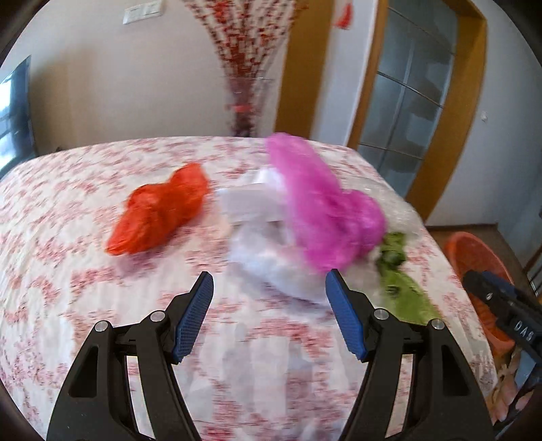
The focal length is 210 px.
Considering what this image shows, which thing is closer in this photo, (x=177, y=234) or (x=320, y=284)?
(x=320, y=284)

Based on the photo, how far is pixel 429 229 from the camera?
1.559 metres

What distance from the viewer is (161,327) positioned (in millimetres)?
66

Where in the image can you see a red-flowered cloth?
(85, 305)

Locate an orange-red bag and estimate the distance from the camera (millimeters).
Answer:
(159, 210), 177 millimeters

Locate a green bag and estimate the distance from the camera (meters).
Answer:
[403,285], 0.176 meters

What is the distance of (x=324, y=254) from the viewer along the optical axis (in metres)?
0.150

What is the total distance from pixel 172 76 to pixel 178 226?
2.525 ft

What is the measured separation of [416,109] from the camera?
108.9 centimetres

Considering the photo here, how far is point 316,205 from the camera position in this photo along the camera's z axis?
165 mm

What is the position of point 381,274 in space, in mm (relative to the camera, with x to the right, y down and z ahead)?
(117, 57, 192)

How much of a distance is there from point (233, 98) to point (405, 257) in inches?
20.12

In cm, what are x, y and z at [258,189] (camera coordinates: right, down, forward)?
(-0.9, -2.4, 16.4)

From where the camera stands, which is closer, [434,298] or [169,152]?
[434,298]

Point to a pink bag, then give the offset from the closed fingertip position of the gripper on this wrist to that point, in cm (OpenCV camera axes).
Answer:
(322, 204), offset (4.3, -4.8, 3.9)

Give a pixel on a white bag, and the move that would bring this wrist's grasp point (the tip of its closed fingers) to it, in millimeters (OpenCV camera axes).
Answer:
(271, 258), offset (1, -6, 26)

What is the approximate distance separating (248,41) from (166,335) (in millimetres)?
548

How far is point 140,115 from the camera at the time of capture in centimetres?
69.9

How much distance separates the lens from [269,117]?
31.63 inches

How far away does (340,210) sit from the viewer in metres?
0.175

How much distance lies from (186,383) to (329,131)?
0.998 m

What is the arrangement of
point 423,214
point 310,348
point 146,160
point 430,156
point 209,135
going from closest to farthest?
point 310,348, point 146,160, point 209,135, point 430,156, point 423,214
